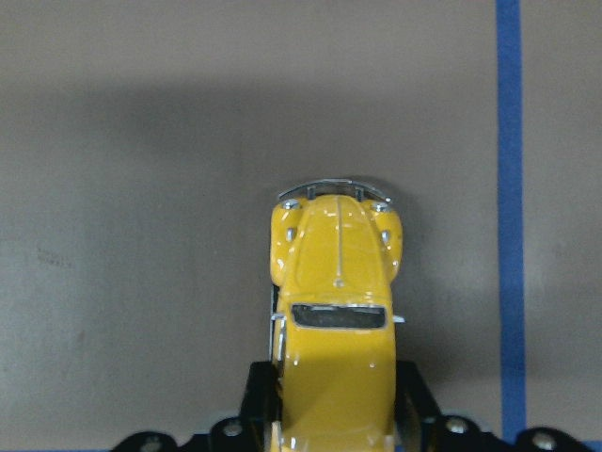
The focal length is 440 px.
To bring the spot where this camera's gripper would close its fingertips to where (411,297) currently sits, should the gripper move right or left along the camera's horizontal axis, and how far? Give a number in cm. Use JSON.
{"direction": "right", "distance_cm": 3.3}

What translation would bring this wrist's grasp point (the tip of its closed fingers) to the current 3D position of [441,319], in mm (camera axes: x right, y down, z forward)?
(46, -19, 22)

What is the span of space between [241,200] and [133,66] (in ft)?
0.237

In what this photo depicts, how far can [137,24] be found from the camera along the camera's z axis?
0.598ft

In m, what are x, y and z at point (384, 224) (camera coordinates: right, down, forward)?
(0.029, 0.000, 0.157)

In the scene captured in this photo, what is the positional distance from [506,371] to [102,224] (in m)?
0.181

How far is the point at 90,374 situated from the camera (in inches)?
7.20

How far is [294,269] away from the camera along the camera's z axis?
0.146m

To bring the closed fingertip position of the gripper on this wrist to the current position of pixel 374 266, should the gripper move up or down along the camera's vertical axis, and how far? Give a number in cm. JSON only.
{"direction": "up", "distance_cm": 4.5}

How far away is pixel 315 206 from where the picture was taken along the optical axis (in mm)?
156

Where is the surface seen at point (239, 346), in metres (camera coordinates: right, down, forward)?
(-0.028, 0.051, 0.183)

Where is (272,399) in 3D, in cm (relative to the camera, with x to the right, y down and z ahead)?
(-1.0, 5.5, 13.8)

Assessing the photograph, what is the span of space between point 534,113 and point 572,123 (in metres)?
0.017

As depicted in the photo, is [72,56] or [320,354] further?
[72,56]

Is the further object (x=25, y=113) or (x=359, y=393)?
(x=25, y=113)

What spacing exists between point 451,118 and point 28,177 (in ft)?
0.589

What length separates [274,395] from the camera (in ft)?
0.459

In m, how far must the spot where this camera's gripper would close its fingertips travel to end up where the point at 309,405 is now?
0.031

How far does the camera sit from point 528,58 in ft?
0.598

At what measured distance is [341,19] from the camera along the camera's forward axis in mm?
182

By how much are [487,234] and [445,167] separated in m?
0.033

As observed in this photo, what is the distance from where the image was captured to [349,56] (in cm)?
18.2

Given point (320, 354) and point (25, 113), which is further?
point (25, 113)

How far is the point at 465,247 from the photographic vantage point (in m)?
0.183

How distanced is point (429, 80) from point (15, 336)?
20.5 centimetres
